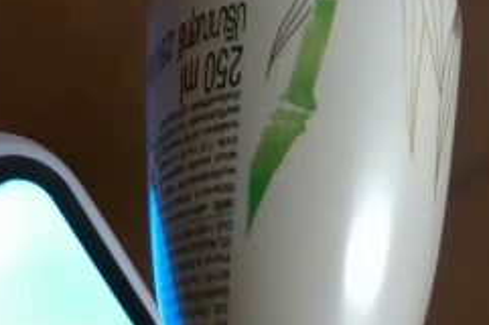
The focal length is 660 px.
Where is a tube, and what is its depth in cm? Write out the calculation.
Position in the image: (307, 25)
Endpoints: (155, 257), (435, 257)
Apparent size = 435 − 155 = 280 px
True size ≈ 3.3 cm
Distance from the camera = focal length × true size ÷ apparent size = 660 × 3.3 ÷ 280 = 7.8 cm
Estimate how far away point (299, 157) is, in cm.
7.1
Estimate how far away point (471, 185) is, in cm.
22.7
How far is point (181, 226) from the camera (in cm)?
7.5
